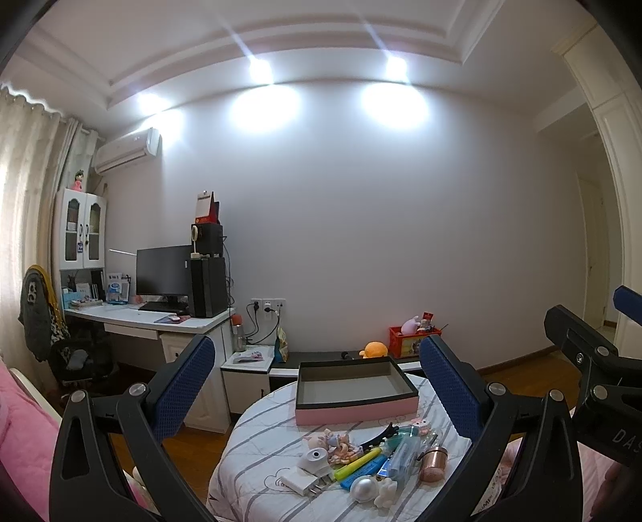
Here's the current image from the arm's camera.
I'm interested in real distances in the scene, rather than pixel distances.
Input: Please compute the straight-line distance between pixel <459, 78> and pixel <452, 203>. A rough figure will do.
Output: approximately 1.19 meters
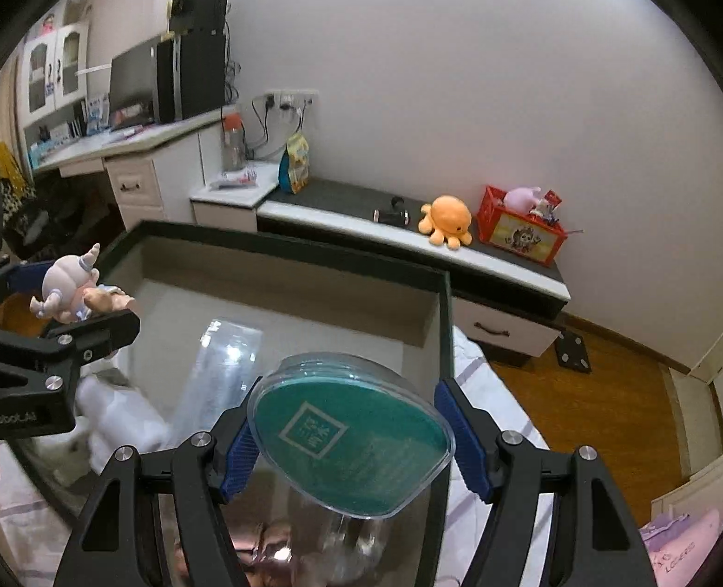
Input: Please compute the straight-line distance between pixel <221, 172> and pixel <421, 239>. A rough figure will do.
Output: approximately 0.86 meters
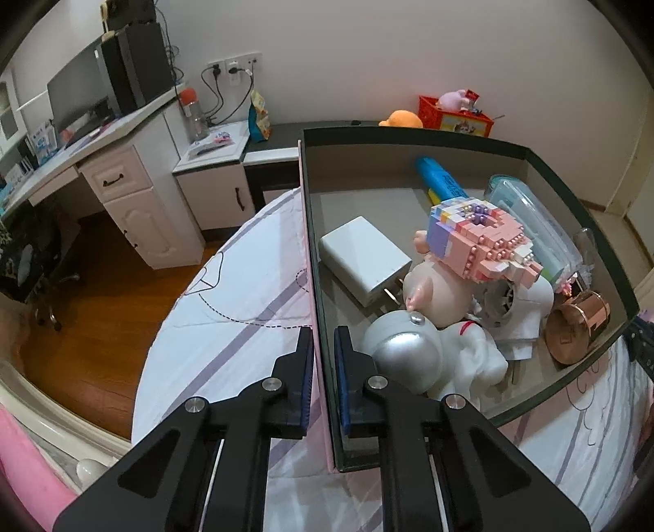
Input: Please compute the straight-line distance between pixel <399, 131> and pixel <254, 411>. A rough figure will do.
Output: approximately 0.24 meters
